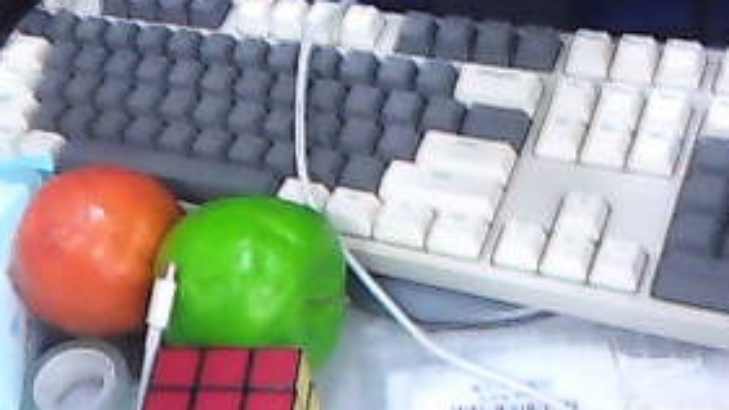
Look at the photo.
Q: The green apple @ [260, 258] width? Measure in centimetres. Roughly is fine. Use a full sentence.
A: Edge to edge, the green apple @ [260, 258] spans 8 centimetres.
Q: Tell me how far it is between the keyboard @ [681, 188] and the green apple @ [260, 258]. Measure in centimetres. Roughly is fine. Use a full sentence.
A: The keyboard @ [681, 188] and the green apple @ [260, 258] are 17 centimetres apart.
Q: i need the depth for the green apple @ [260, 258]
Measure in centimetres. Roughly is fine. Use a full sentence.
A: The green apple @ [260, 258] has a depth from the camera of 45 centimetres.
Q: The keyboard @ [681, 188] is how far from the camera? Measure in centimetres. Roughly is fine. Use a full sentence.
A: In camera coordinates, the keyboard @ [681, 188] has a depth of 47 centimetres.
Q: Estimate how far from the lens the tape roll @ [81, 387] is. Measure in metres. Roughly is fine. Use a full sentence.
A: The camera sees the tape roll @ [81, 387] at a depth of 0.51 metres.
